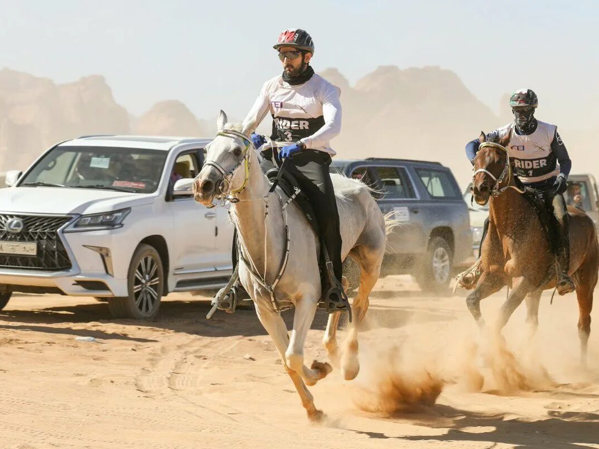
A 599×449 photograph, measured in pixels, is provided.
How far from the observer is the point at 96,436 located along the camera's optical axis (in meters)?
13.2

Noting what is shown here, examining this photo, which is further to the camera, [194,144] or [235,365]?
[194,144]

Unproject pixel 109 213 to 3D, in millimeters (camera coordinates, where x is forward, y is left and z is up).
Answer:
(23802, 2249, 133)

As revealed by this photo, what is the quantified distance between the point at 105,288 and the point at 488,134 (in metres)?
5.53

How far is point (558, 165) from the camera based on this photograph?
21341mm

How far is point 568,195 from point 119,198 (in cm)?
1820

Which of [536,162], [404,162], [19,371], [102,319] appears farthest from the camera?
[404,162]

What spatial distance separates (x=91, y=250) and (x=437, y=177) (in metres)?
13.7

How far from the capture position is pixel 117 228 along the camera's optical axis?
77.7 ft

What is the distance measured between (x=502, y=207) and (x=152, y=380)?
13.5ft

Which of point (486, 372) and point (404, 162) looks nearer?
point (486, 372)

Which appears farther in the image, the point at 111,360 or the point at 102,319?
the point at 102,319

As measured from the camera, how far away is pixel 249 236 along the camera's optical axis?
14491 millimetres

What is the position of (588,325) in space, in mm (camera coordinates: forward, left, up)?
(22578, -3239, -1140)

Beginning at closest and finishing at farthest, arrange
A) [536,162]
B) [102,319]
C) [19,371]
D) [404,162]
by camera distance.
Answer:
[19,371], [536,162], [102,319], [404,162]

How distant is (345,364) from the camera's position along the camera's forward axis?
1630 centimetres

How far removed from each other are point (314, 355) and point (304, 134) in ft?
19.9

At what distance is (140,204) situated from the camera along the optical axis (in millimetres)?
24600

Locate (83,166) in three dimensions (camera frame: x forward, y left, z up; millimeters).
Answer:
(26253, 2818, 755)

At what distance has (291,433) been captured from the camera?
14203 mm

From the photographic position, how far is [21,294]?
106 ft

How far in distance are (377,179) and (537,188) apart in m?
10.2

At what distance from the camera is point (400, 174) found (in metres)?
33.7
